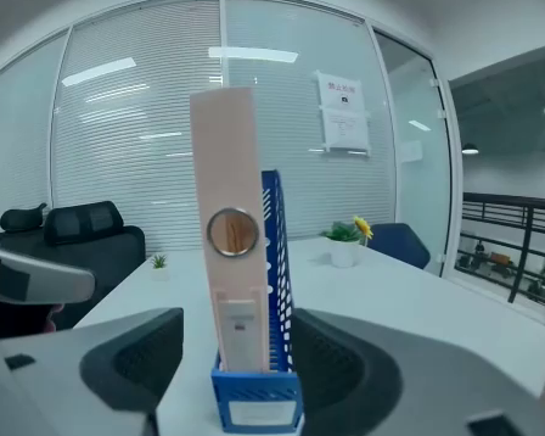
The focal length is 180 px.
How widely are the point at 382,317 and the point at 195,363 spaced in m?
0.387

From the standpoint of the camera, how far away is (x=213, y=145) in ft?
0.310

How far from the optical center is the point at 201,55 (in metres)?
0.771

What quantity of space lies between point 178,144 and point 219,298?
92.6cm

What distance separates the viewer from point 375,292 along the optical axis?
46.1 centimetres

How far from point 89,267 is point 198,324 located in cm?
63.2

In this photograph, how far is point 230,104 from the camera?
3.62 inches

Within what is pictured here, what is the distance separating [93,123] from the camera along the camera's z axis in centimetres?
64.6

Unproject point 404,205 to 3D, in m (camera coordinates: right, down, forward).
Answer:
(0.966, -0.092, 1.245)

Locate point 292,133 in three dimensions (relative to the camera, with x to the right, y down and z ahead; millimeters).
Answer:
(119, -456, 959)

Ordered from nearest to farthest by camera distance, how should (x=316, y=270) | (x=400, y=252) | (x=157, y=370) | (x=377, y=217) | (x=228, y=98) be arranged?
(x=157, y=370)
(x=228, y=98)
(x=316, y=270)
(x=400, y=252)
(x=377, y=217)

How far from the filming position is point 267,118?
3.005ft

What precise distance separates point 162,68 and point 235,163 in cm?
115.0

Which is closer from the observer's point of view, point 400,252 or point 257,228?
point 257,228

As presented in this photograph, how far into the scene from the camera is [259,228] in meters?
0.106

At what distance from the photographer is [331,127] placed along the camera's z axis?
0.999 metres

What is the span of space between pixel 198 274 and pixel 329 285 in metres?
0.429

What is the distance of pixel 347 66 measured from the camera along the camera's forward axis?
39.31 inches

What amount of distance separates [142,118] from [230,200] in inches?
40.60

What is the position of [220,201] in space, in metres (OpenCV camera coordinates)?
(-0.029, -0.009, 0.100)

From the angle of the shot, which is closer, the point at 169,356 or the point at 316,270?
the point at 169,356

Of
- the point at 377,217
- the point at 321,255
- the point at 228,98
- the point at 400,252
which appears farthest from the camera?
the point at 377,217

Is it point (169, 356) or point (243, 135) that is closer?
point (169, 356)
